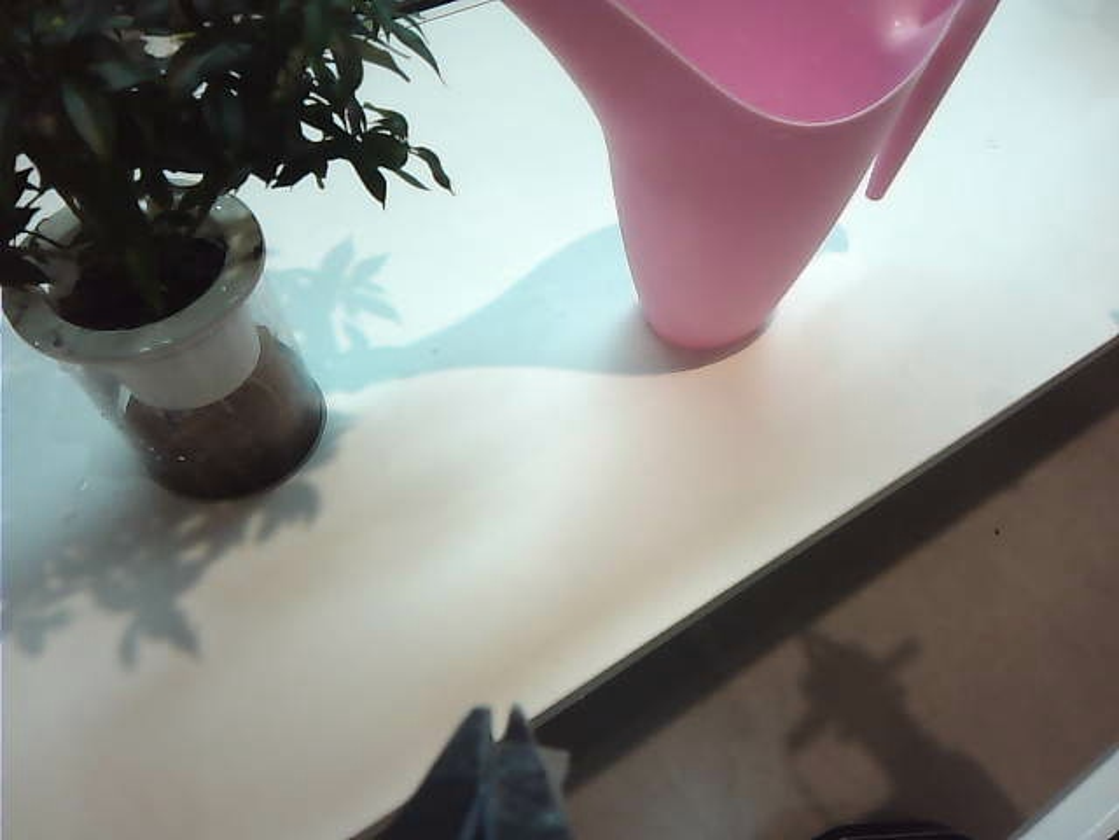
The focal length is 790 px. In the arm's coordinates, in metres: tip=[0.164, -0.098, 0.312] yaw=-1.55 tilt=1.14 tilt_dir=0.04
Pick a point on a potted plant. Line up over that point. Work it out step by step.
Potted plant: pixel (145, 105)
Where the gripper would land: below the image
Gap right in the image: about -0.153 m
Gap up in the image: about 0.236 m
Image right, in the arm's axes = (cos(yaw), sin(yaw)) = (cos(-1.55), sin(-1.55)) = (0.021, -1.000)
Image up, in the arm's axes = (-sin(yaw), cos(yaw)) = (1.000, 0.021)
Move = gap right * image right + gap up * image up = -0.153 * (0.021, -1.000) + 0.236 * (1.000, 0.021) = (0.233, 0.158) m
Goal = tip + move = (0.164, -0.098) + (0.233, 0.158) = (0.397, 0.060) m
Distance to move = sqrt(0.233^2 + 0.158^2) = 0.282 m
Already lined up (within 0.02 m)? 0.282 >= 0.02, so no
